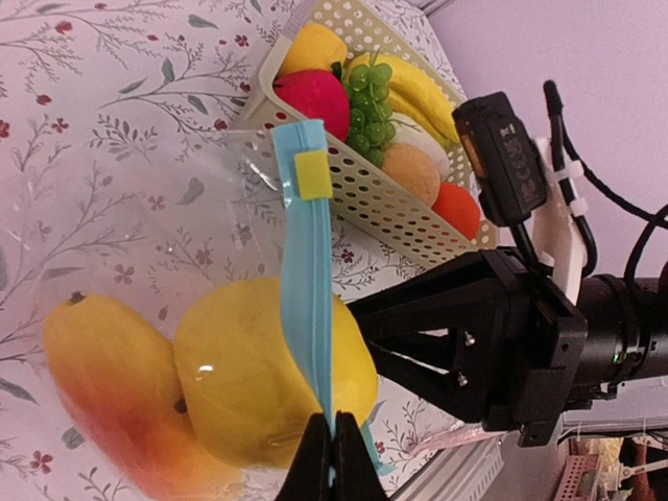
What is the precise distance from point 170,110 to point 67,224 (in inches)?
4.68

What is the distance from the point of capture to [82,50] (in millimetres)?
201

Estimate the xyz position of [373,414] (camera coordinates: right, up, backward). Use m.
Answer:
(0.039, -0.154, -0.298)

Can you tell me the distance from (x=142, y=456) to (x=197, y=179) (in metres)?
0.19

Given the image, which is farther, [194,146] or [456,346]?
[194,146]

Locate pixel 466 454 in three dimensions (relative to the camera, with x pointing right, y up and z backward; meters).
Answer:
(0.170, -0.262, -0.373)

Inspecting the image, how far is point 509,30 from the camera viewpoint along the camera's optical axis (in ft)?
1.90

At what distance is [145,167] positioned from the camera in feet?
0.73

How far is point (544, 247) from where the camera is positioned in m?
0.14

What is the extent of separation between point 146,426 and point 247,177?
0.20 m

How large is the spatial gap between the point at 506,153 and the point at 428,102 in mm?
272

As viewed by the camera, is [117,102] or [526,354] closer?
[526,354]

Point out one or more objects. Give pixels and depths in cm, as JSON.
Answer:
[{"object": "small yellow slider", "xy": [312, 173], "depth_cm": 9.6}, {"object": "zipper", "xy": [306, 282], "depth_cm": 9.4}, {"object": "zip-top bag", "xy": [136, 219], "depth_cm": 21.3}, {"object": "perforated cream basket", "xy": [344, 177], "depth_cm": 26.9}, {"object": "rounded glossy yellow fruit", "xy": [261, 376], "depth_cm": 11.5}, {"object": "longer orange-yellow fruit", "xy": [104, 386], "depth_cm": 12.5}]

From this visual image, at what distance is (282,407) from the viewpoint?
0.362 ft

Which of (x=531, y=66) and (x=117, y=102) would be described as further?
(x=531, y=66)

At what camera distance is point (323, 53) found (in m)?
0.28

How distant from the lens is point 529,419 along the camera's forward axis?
11.7 centimetres

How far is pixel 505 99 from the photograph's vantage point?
0.12 metres
